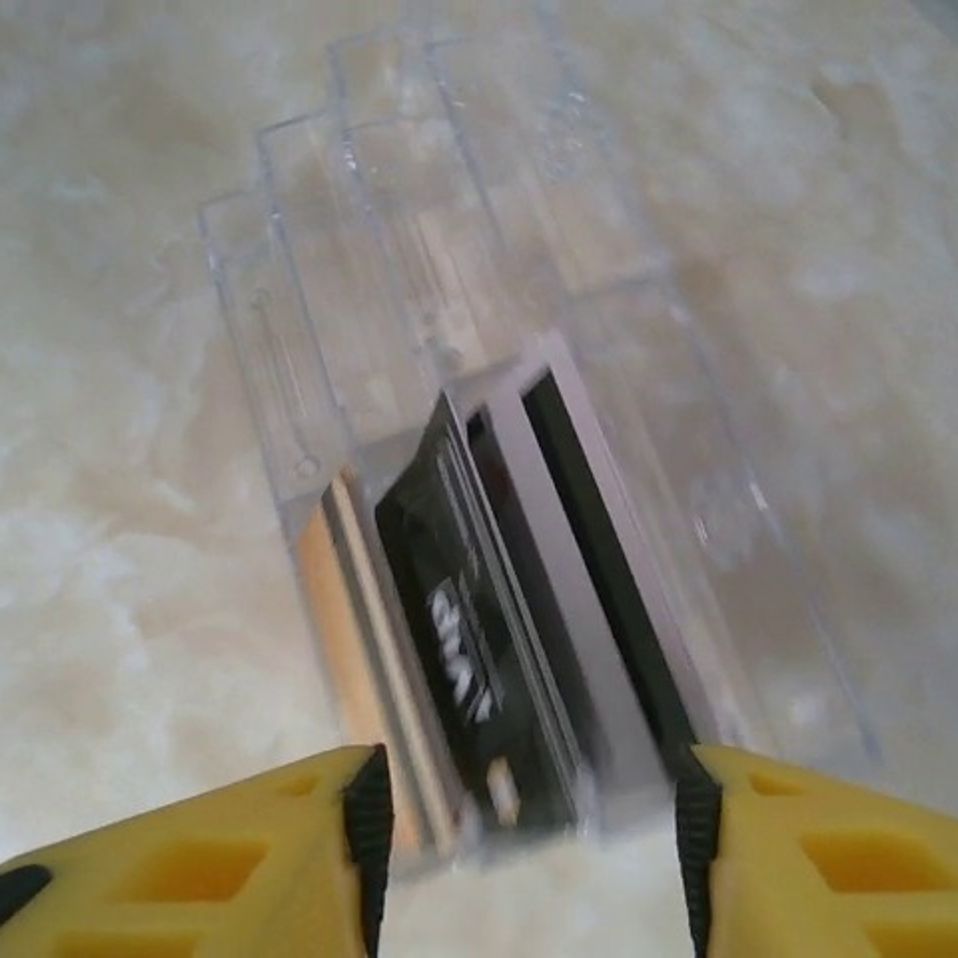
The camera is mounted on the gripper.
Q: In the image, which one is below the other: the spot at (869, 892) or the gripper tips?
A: the spot at (869, 892)
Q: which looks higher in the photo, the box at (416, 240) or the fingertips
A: the box at (416, 240)
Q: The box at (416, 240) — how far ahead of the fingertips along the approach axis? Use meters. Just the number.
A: 0.210
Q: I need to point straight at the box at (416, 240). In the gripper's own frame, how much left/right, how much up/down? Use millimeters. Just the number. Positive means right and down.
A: -39, -32
